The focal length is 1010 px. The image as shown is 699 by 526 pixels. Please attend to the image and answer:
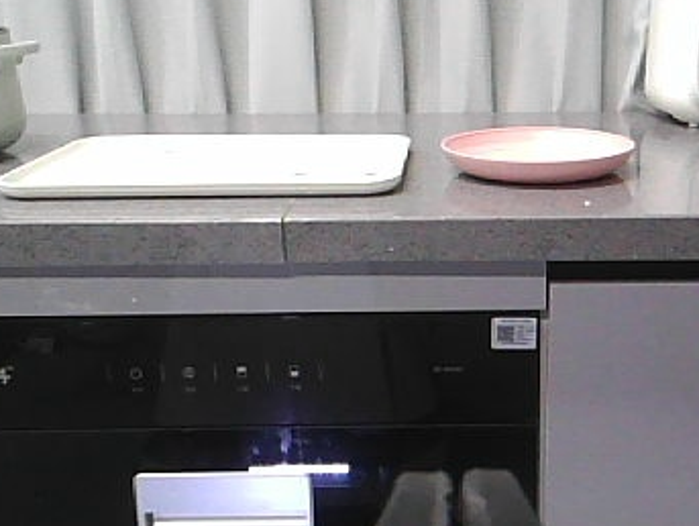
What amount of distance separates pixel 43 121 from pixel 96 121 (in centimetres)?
7.4

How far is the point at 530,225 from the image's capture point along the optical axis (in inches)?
33.26

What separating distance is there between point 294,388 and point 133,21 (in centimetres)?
76.4

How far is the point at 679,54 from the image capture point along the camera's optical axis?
48.54 inches

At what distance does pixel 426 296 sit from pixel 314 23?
2.246 feet

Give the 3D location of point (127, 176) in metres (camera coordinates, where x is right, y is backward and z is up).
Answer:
(-0.211, -1.008, 0.082)

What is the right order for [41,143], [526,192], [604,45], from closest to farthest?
[526,192], [41,143], [604,45]

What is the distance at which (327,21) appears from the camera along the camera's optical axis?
1.455 m

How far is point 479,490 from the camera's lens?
0.110 m

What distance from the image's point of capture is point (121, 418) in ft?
3.114

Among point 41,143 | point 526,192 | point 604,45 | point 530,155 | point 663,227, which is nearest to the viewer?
point 663,227

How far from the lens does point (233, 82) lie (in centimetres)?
150.0

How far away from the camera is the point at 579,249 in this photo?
84.5 cm

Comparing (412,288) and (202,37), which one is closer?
(412,288)

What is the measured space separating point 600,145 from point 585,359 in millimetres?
276

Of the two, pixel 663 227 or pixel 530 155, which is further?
pixel 530 155

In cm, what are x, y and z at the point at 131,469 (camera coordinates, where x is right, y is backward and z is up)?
(-20.0, -96.4, -19.3)

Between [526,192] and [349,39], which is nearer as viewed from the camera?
[526,192]

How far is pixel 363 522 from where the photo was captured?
0.958 metres

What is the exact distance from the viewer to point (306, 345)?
911mm

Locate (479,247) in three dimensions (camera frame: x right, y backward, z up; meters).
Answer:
(0.110, -0.854, 0.013)

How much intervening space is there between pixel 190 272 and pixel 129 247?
0.054 metres

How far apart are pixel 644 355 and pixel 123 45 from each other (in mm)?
921
